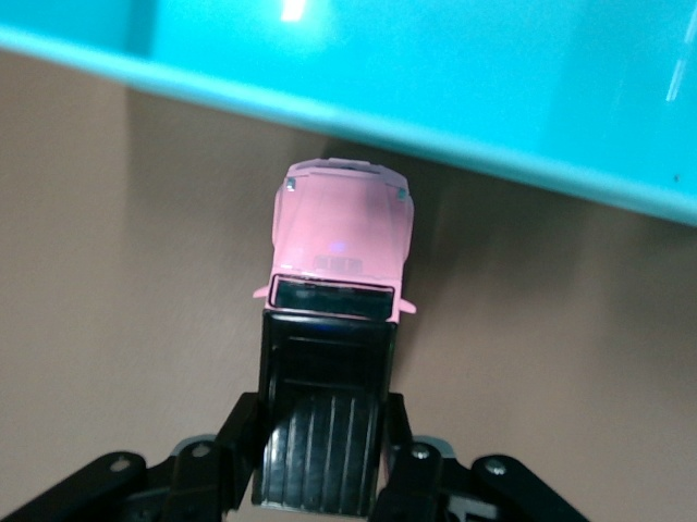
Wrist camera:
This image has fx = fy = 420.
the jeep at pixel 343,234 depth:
5.6 inches.
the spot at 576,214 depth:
7.1 inches.
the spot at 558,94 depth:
6.9 inches.
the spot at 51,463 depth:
8.2 inches.
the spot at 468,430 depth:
7.8 inches.
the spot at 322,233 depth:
5.6 inches.
